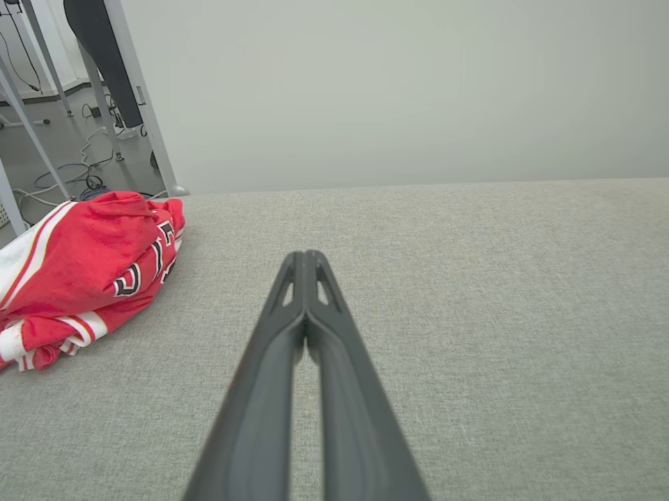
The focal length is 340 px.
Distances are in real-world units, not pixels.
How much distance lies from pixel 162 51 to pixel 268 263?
0.47m

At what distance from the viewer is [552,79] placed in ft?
1.97

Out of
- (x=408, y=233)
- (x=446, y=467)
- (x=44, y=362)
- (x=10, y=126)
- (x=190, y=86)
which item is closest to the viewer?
(x=446, y=467)

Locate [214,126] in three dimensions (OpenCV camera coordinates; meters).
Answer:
(-0.233, -0.242, 0.628)

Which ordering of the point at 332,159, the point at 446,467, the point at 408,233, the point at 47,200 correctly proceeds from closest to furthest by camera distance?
1. the point at 446,467
2. the point at 408,233
3. the point at 332,159
4. the point at 47,200

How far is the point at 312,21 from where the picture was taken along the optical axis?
52.2 cm

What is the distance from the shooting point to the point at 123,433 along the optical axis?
208 millimetres

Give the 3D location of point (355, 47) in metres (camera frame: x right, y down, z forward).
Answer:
(0.035, -0.335, 0.552)

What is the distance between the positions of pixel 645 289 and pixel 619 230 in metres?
0.09

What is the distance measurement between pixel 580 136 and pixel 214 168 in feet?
2.32

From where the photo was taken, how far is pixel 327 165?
0.69m

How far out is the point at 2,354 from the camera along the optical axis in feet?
0.67

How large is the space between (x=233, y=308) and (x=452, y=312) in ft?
0.59

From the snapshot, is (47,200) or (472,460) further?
(47,200)

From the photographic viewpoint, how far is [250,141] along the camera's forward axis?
0.65 metres

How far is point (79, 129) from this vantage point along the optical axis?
1.76 metres

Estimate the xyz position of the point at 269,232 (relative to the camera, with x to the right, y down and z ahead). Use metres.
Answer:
(-0.072, -0.020, 0.366)

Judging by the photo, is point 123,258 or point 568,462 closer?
point 568,462

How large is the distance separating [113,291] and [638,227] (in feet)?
1.62

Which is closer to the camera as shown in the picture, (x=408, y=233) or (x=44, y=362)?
(x=44, y=362)

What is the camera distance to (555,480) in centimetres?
20.0

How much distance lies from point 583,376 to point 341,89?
20.88 inches

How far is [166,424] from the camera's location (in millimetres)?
212
